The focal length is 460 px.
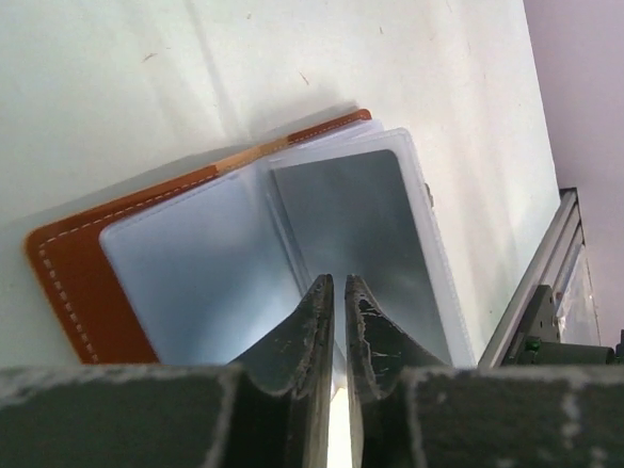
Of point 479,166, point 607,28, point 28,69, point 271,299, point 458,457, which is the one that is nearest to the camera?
point 458,457

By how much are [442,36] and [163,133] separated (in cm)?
22.6

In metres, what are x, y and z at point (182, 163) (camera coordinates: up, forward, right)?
(0.022, 0.147, -0.040)

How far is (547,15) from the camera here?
1.640 feet

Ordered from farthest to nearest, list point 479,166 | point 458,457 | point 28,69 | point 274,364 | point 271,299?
point 479,166 → point 271,299 → point 28,69 → point 274,364 → point 458,457

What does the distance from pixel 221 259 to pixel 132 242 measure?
2.9cm

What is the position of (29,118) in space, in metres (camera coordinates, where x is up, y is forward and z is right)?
(0.028, 0.116, -0.069)

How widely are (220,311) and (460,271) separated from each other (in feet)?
0.643

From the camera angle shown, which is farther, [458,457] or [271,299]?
[271,299]

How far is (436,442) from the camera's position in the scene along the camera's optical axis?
0.030m

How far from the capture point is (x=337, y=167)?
0.148 m

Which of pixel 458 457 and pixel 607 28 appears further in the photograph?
pixel 607 28

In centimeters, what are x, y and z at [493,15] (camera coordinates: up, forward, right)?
(18.7, 37.8, 15.5)

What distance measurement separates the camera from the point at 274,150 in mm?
174

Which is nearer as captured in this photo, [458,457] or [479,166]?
[458,457]

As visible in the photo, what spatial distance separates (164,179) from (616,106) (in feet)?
1.798

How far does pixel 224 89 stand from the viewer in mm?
161

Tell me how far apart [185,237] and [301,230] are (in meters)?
0.043

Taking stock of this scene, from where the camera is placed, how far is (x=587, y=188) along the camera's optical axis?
1.833 ft

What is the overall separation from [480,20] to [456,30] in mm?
56

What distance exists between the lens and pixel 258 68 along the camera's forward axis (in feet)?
0.569

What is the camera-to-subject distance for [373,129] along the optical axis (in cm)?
22.5

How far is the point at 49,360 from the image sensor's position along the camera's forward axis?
0.382 ft
